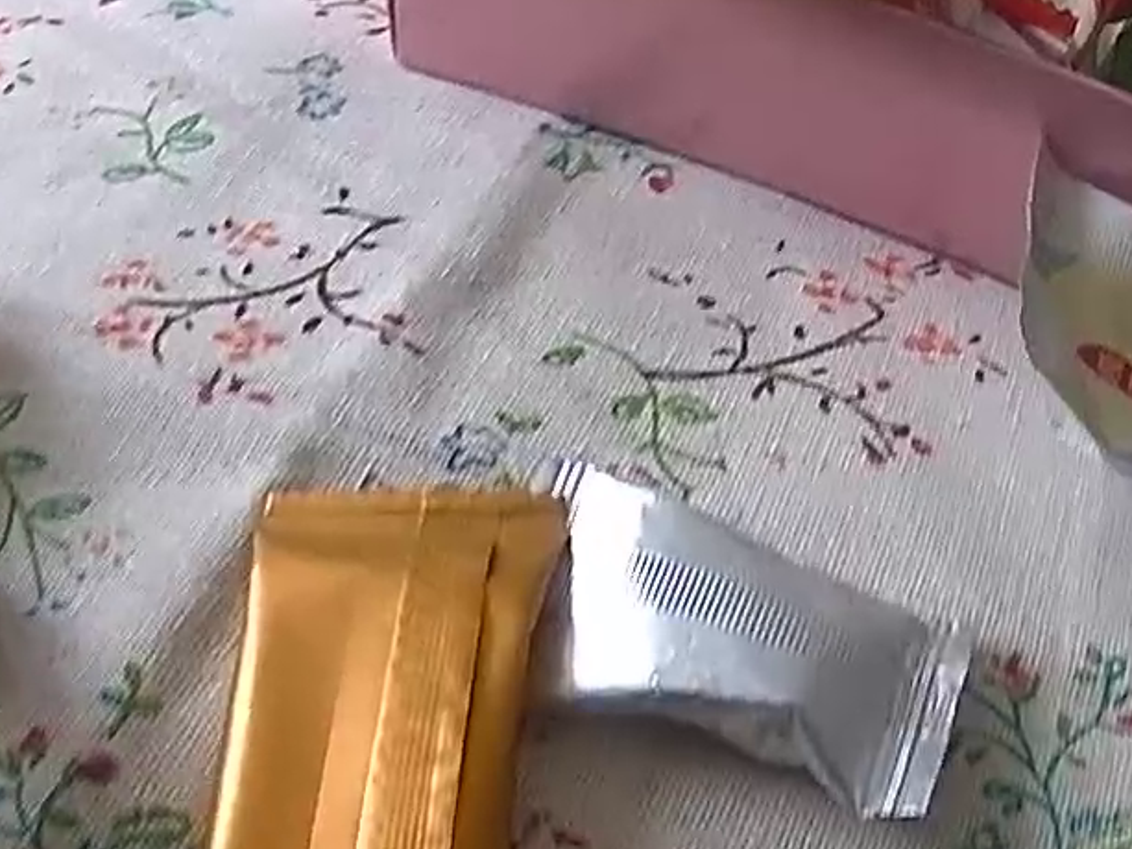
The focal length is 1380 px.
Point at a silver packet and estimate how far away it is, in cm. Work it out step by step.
Position in the image: (678, 619)
Edges: (557, 582), (952, 722)
Size in pixels = sqrt((952 - 557)^2 + (722 - 582)^2) = 419 px
Physical size ≈ 5.4 cm
Distance = focal length * physical size / size in pixels = 1380 * 5.4 / 419 = 17.8 cm
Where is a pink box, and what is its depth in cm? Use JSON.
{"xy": [892, 120], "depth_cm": 22.0}
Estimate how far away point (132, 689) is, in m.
0.174
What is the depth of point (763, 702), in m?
0.165
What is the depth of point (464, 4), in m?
0.247
